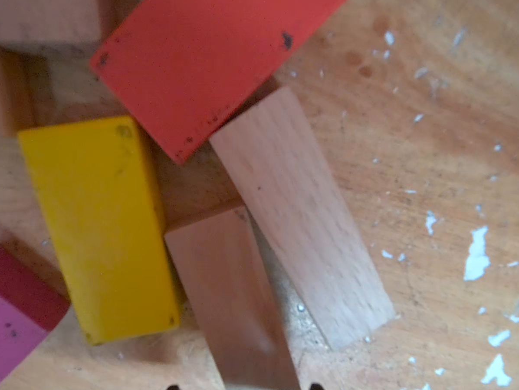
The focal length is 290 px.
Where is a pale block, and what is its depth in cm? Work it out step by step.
Pixel: (229, 298)
Opposite edges: (203, 335), (279, 306)
Apparent size = √((279 − 203)² + (335 − 306)²) = 81 px
Real size ≈ 2.5 cm
Depth = focal length × real size ÷ apparent size = 290 × 2.5 ÷ 81 = 9.0 cm
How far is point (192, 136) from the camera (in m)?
0.07
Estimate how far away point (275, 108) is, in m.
0.07
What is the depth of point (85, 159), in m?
0.07
